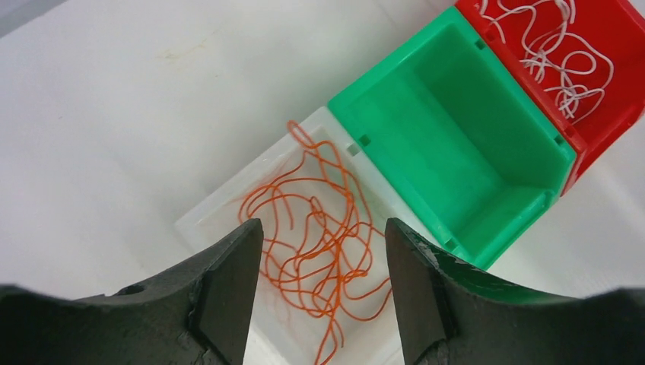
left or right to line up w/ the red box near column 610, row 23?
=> right
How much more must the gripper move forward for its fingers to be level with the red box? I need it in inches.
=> 7.3
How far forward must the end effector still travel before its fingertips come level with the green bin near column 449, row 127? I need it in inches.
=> 6.0
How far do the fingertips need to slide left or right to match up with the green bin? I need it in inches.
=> right: 4.6
